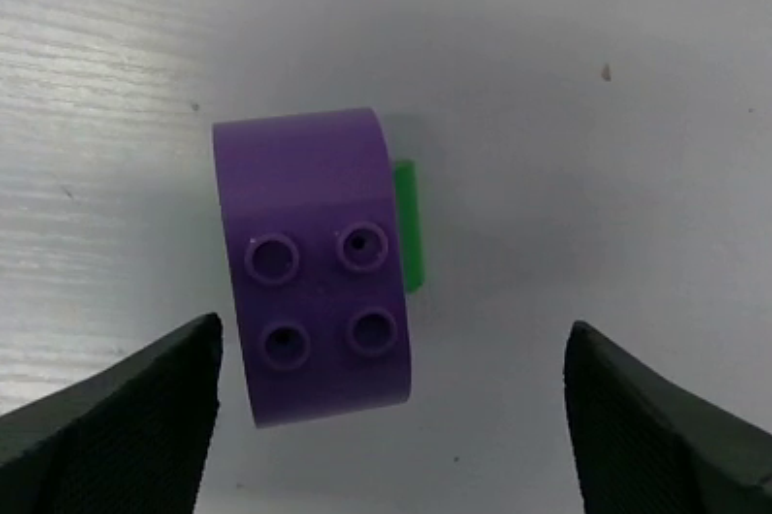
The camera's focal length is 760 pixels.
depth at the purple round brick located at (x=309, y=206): 0.135 meters
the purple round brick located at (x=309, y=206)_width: 0.030 meters
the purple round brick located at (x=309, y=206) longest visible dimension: 0.057 meters
